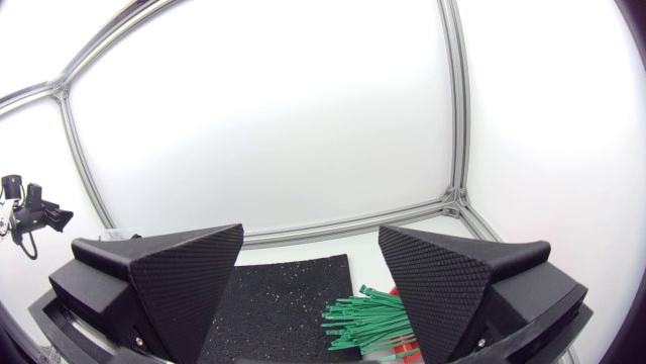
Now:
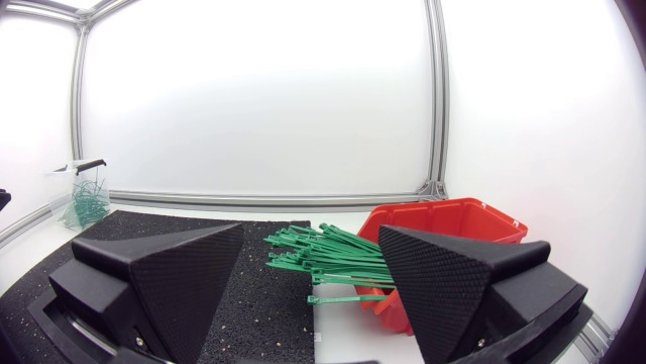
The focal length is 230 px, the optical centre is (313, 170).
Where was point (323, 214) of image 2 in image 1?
[355, 238]
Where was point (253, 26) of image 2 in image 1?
[242, 60]
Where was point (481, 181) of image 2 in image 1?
[501, 202]
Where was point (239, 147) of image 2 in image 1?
[263, 189]
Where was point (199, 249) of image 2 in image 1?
on the gripper
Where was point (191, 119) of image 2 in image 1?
[206, 171]
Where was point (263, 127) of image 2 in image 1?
[283, 167]
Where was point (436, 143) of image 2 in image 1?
[457, 152]
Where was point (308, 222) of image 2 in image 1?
[345, 256]
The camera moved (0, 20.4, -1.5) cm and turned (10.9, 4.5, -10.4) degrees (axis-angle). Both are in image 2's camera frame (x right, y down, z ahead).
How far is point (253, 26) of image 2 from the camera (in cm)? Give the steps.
In image 1: (242, 60)
Lens distortion: too large to triangulate
Depth ~ 53.9 cm
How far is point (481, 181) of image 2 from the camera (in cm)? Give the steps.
In image 1: (501, 202)
Lens distortion: too large to triangulate
Depth ~ 42.3 cm
